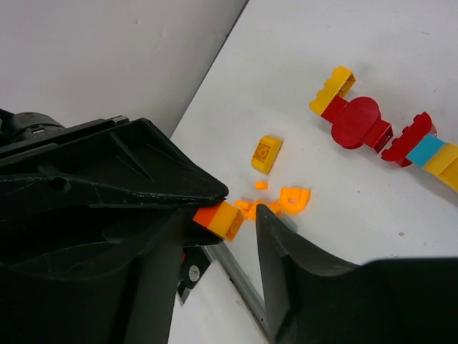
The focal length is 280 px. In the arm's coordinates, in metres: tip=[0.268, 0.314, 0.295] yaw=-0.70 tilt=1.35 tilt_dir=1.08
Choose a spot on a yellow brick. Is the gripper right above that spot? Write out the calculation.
Yellow brick: at (447, 154)
Where the gripper would land: (220, 210)
Error right in the picture: about 0.092 m
Error up in the picture: about 0.076 m
Picture right, in the arm's axes = (cos(yaw), sin(yaw)) = (cos(-0.70), sin(-0.70)) = (0.765, -0.644)
Picture up, in the arm's axes = (-sin(yaw), cos(yaw)) = (0.644, 0.765)
Move = error right * picture right + error up * picture up = 0.092 * (0.765, -0.644) + 0.076 * (0.644, 0.765) = (0.119, -0.001) m
New position = tip + move = (0.268, 0.314) + (0.119, -0.001) = (0.387, 0.313) m
Length of the move = sqrt(0.119^2 + (-0.001)^2) = 0.119 m
Lined up (within 0.02 m)? 0.119 >= 0.02, so no
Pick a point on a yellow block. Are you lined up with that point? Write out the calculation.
Yellow block: at (342, 79)
Where the gripper would land: (220, 210)
Error right in the picture: about 0.017 m
Error up in the picture: about 0.199 m
Picture right, in the arm's axes = (cos(yaw), sin(yaw)) = (cos(-0.70), sin(-0.70)) = (0.765, -0.644)
Picture up, in the arm's axes = (-sin(yaw), cos(yaw)) = (0.644, 0.765)
Move = error right * picture right + error up * picture up = 0.017 * (0.765, -0.644) + 0.199 * (0.644, 0.765) = (0.141, 0.141) m
New position = tip + move = (0.268, 0.314) + (0.141, 0.141) = (0.409, 0.455) m
Length of the move = sqrt(0.141^2 + 0.141^2) = 0.199 m
Lined up (within 0.02 m)? 0.199 >= 0.02, so no
